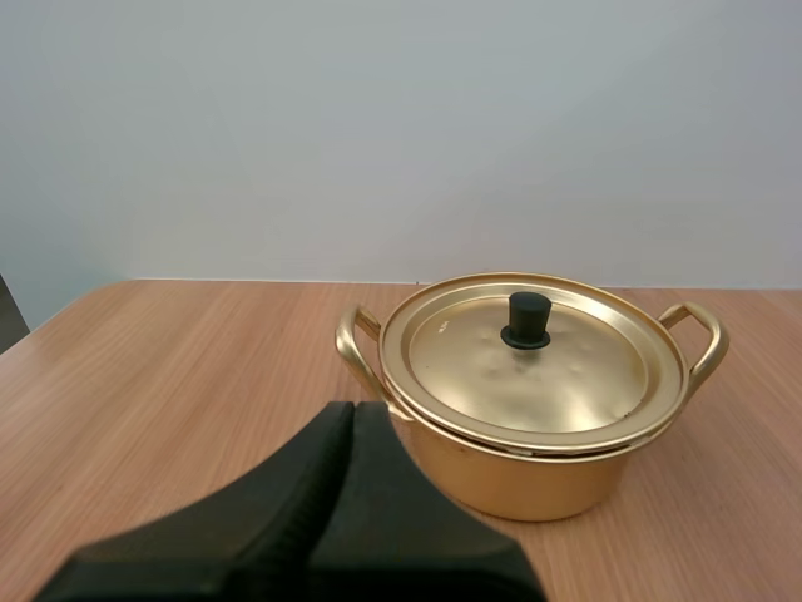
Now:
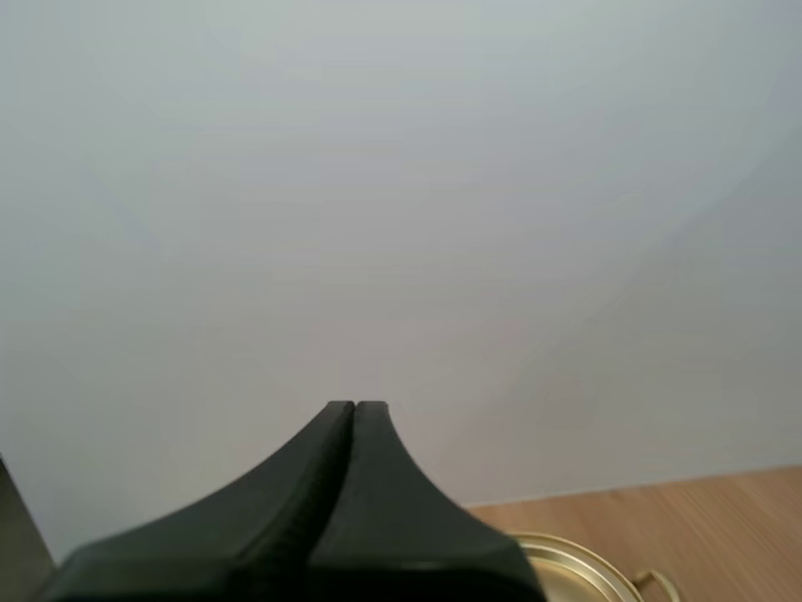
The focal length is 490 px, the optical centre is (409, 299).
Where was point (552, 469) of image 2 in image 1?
[563, 254]
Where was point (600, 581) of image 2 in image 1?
[618, 318]
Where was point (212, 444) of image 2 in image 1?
[178, 165]
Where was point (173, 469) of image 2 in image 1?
[132, 192]
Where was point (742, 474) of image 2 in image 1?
[771, 291]
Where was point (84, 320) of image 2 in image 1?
out of view
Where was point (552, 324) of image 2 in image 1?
[604, 60]
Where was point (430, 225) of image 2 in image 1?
out of view
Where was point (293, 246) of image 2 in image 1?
out of view
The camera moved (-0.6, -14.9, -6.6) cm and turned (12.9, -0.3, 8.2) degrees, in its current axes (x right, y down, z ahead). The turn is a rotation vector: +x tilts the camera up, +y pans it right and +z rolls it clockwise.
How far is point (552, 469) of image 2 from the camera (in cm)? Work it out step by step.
Same point in image 1: (563, 254)
Lens distortion: small
Corrected for the turn = (563, 254) rotated by (-12.9, 0.3, -8.2) degrees = (566, 343)
Disparity in y = 343 - 469 = -126 px
Pixels from centre = 343 - 299 = 44 px
Depth = (focal length * move down - pixels from centre * move ahead) / disparity = (490 * (-14.9) - 44 * (-6.6)) / (-126) = (-7301 - (-290.4)) / (-126) = -7010.6 / (-126) = 55.6 cm
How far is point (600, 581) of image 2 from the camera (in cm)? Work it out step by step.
Same point in image 1: (618, 318)
Lens distortion: small
Corrected for the turn = (618, 318) rotated by (-12.9, 0.3, -8.2) degrees = (636, 399)
Disparity in y = 399 - 581 = -182 px
Pixels from centre = 399 - 299 = 100 px
Depth = (focal length * move down - pixels from centre * move ahead) / disparity = (490 * (-14.9) - 100 * (-6.6)) / (-182) = (-7301 - (-660)) / (-182) = -6641 / (-182) = 36.5 cm
